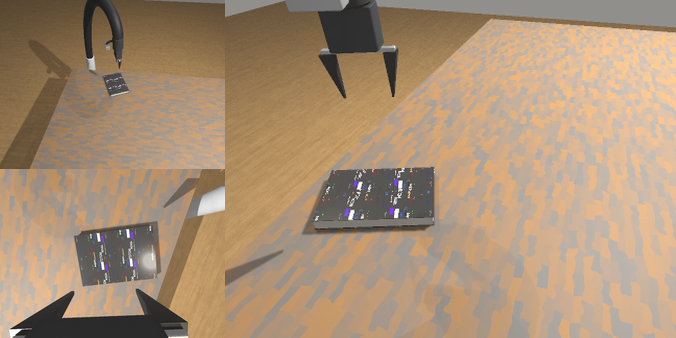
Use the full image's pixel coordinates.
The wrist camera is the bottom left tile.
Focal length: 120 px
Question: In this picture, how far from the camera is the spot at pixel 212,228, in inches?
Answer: Roughly 38.4 in.

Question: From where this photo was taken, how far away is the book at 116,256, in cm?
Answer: Roughly 36.0 cm.

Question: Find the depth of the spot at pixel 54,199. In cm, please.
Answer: Roughly 36.3 cm.

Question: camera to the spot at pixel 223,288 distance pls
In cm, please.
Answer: Roughly 104.8 cm.

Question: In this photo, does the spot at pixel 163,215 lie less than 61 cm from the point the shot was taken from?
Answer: Yep.

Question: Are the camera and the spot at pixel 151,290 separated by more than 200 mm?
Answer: Yep.

